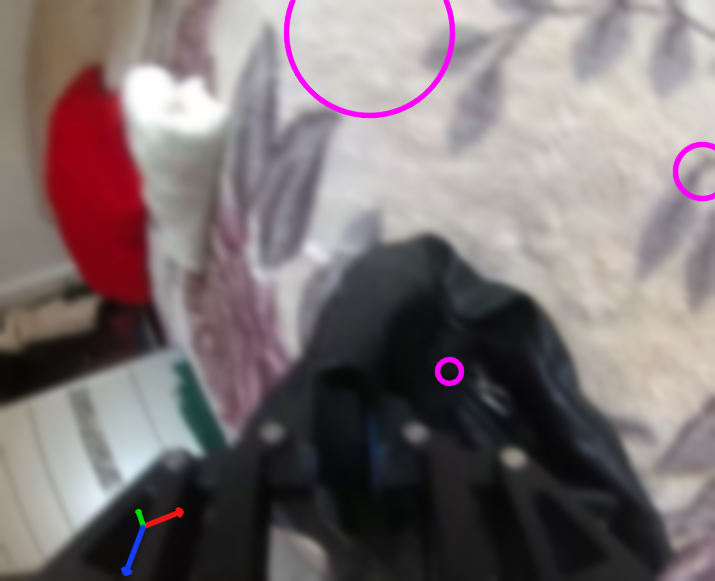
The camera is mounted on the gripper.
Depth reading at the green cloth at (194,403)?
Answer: 0.790 metres.
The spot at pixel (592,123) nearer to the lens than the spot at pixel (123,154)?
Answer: Yes.
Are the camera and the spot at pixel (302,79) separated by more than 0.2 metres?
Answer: Yes.
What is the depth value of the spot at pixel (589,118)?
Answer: 0.112 metres.
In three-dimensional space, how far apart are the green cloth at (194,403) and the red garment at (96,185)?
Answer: 0.761 metres.
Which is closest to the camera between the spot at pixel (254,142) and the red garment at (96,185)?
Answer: The spot at pixel (254,142).
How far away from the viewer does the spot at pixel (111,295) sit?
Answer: 1.144 metres.
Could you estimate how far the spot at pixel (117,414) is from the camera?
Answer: 1.231 metres.
